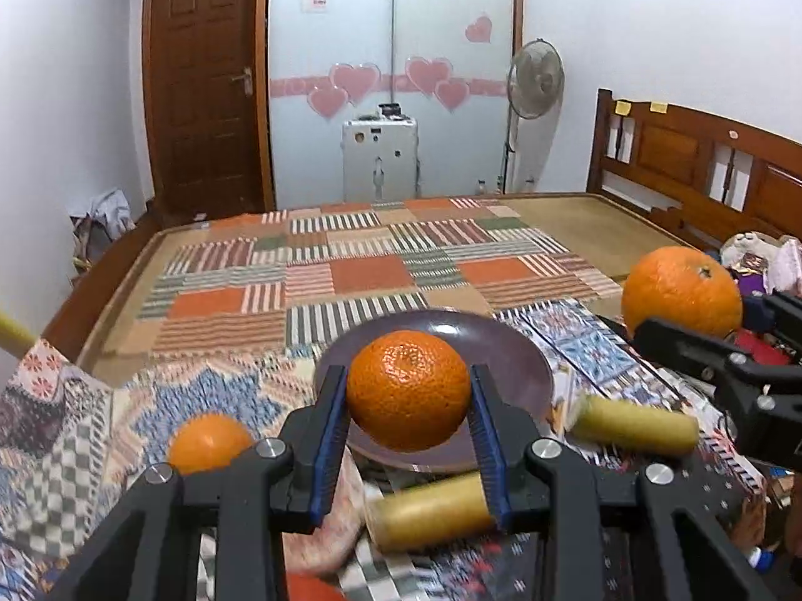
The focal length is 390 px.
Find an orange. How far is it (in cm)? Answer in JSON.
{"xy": [408, 381], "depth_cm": 9.9}
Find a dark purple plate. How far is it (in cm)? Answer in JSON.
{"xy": [522, 376], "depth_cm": 31.2}
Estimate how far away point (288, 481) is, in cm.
7.1
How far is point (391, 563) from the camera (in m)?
0.180
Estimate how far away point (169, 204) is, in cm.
238.7
